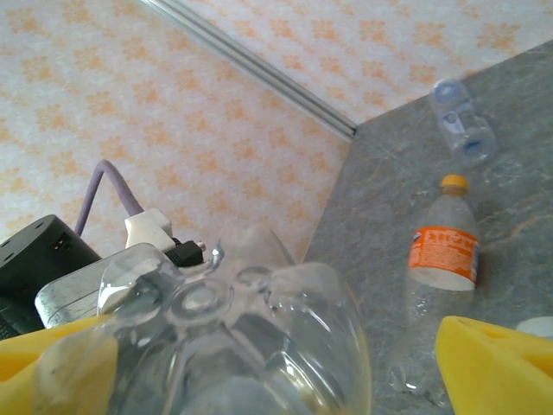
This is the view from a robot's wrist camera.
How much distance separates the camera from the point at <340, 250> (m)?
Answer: Its depth is about 0.643 m.
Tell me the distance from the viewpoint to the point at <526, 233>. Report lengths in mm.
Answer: I'd estimate 349 mm.
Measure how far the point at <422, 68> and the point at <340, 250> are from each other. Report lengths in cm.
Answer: The distance is about 36.1 cm.
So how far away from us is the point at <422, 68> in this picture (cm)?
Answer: Roughly 59.9 cm.
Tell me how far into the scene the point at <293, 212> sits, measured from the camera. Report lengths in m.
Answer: About 0.837 m.
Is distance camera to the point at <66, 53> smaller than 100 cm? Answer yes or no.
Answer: yes
